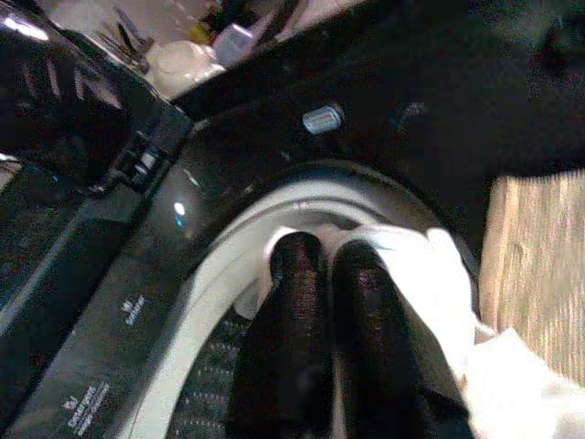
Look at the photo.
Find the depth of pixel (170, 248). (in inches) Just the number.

18.8

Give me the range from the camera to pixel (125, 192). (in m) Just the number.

0.430

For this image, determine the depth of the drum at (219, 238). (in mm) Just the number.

489

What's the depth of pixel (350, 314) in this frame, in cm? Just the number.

7.0

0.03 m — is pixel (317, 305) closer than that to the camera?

no

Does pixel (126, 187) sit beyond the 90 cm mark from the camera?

no

